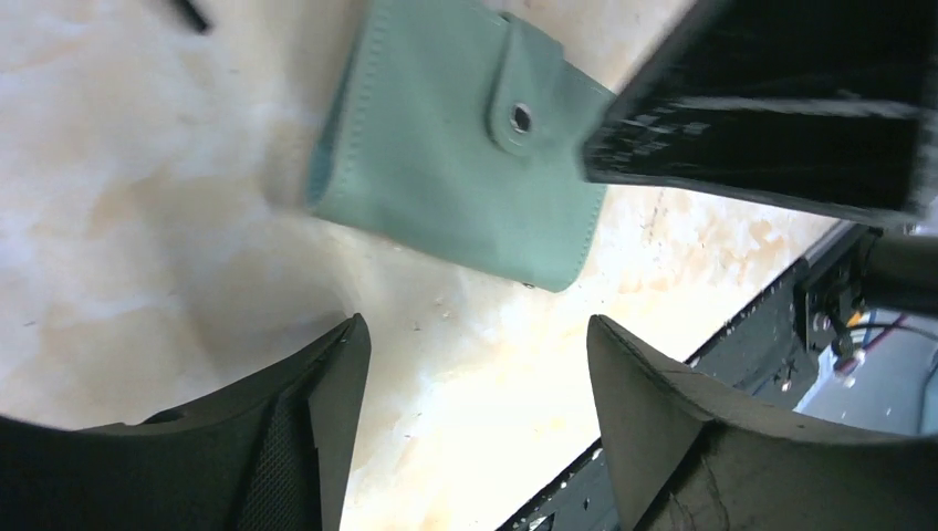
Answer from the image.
hand lateral shift for the wallet at pixel x=447, y=172: 0.9 cm left
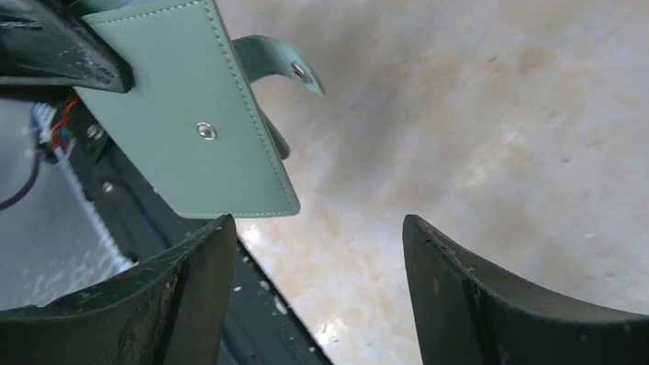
hand lateral shift for the wallet at pixel x=194, y=133: 5.2 cm left
